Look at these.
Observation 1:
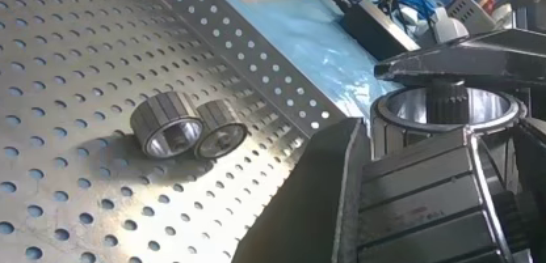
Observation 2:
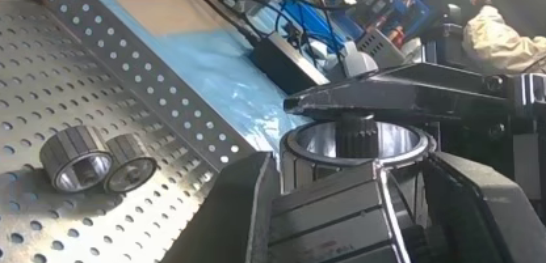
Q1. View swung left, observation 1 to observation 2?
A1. no

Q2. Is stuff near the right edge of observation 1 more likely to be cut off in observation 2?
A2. no

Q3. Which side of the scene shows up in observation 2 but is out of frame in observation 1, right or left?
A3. right

